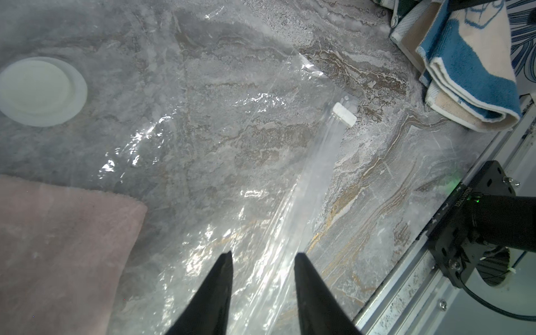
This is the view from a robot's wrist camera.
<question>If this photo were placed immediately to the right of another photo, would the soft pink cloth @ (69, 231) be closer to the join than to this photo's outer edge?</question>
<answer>Yes.</answer>
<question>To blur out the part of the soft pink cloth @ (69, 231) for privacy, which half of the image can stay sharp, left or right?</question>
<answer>Right.</answer>
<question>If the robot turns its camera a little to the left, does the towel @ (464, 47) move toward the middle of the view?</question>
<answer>No.</answer>
